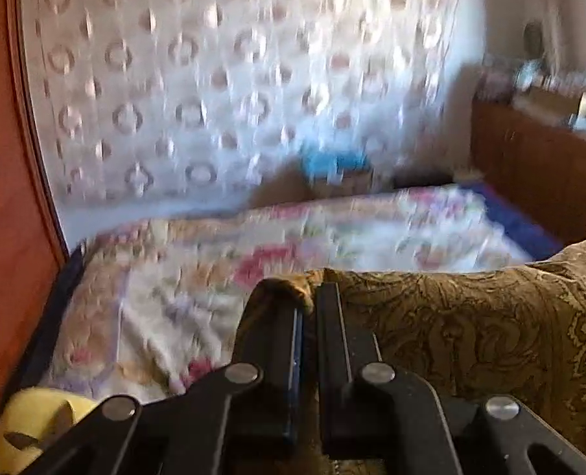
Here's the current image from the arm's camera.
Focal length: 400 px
[INFO] farther object (pixel column 408, row 219 | pixel column 48, row 140): pixel column 48, row 140
[INFO] distance camera to the bed at column 314, row 240: 123 cm
[INFO] camera-nearest of pixel column 456, row 46 and pixel column 324, row 221: pixel column 324, row 221
[INFO] less depth (pixel column 209, row 70 vs pixel column 375, row 132): pixel column 209, row 70
[INFO] pixel column 581, row 21 depth estimate: 143 cm
[INFO] real distance the bed at column 314, row 240 to pixel column 48, row 140: 150 cm
[INFO] real distance pixel column 408, row 219 to pixel column 324, row 221: 29 cm
